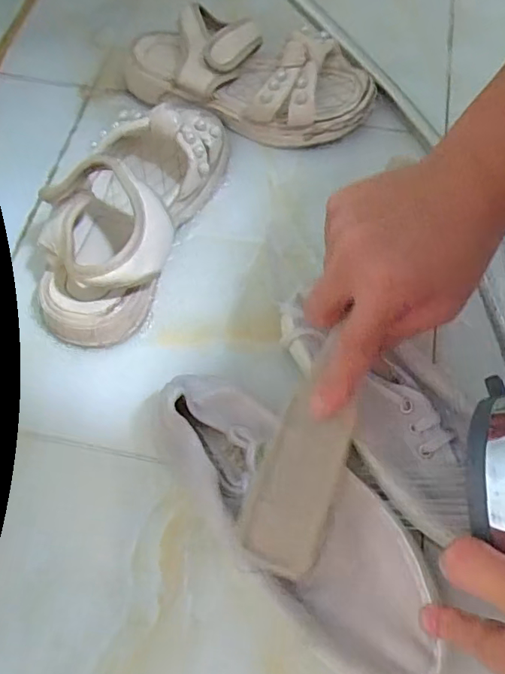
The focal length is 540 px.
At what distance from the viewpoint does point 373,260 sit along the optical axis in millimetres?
243

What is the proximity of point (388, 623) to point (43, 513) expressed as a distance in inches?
7.83

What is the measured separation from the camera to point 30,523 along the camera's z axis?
0.31m

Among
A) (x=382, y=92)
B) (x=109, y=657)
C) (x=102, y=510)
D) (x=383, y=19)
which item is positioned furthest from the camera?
(x=383, y=19)

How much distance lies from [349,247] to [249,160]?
0.21m

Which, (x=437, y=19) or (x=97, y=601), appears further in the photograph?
(x=437, y=19)

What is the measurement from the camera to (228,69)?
0.43 metres

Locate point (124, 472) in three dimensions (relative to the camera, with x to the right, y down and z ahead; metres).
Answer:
(-0.077, 0.081, 0.321)

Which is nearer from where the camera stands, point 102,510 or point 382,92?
point 102,510

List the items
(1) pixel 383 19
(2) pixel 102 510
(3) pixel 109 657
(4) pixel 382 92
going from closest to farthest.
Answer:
(3) pixel 109 657 → (2) pixel 102 510 → (4) pixel 382 92 → (1) pixel 383 19

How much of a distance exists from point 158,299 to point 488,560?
0.822 ft

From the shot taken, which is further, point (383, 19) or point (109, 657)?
point (383, 19)

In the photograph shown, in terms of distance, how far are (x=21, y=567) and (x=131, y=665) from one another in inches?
3.22

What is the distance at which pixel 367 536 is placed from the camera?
0.29 m

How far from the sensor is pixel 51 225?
0.34 metres

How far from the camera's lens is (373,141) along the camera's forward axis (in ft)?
1.42

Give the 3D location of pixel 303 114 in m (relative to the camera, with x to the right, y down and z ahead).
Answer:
(0.039, -0.170, 0.410)

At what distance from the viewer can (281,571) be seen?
0.867 ft

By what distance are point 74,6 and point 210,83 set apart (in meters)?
0.18

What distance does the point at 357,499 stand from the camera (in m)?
0.29

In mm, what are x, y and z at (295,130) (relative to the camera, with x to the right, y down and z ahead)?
(34, -161, 420)

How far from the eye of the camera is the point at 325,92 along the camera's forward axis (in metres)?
0.44

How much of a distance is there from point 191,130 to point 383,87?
17.7cm
